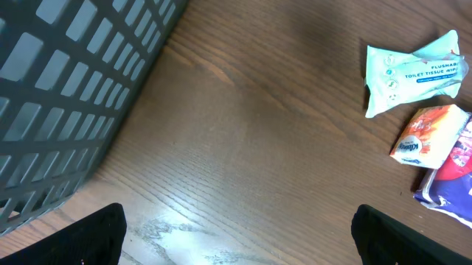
**What forward distance along the gripper's pointing direction separates the fingertips from the grey basket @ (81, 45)? A rough figure will do.**
Approximately 10 centimetres

**What's the approach-axis offset to the orange-and-white packet from the fingertips? A rough figure will do.**
Approximately 16 centimetres

**With depth held fixed, what translation aligns the gripper with the grey basket? A rough figure will do.**
11 centimetres to the left, then 5 centimetres up

**quick check: the orange-and-white packet left or right of the tool tip**
Right

